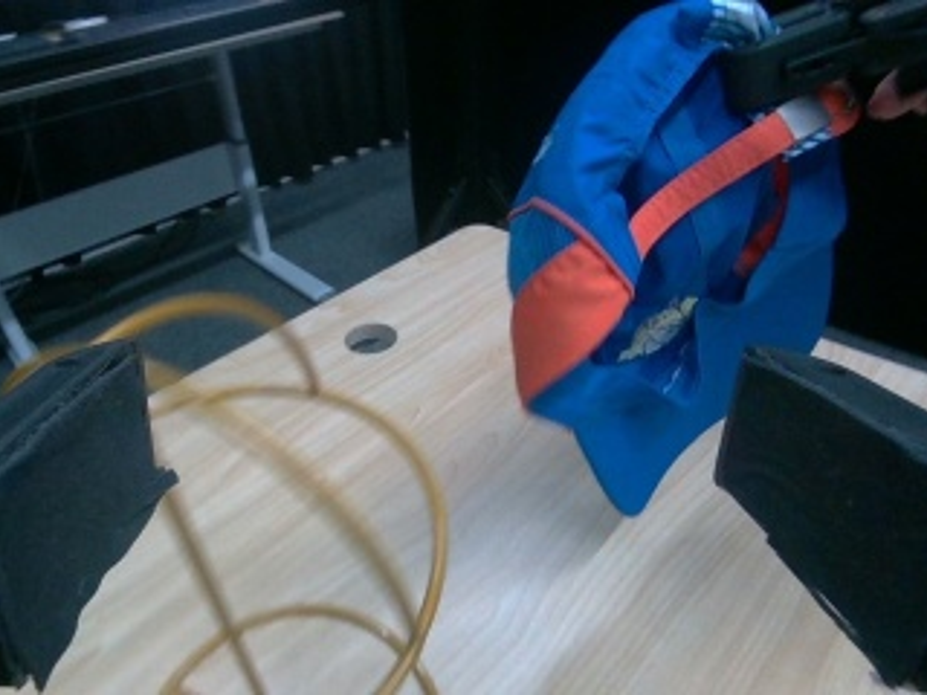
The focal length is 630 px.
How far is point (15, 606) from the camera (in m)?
0.062
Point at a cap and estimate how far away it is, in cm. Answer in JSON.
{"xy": [661, 291], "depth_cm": 27.6}
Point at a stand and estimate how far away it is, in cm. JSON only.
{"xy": [343, 435], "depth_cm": 49.3}
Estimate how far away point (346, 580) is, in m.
0.388
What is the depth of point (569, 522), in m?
0.406
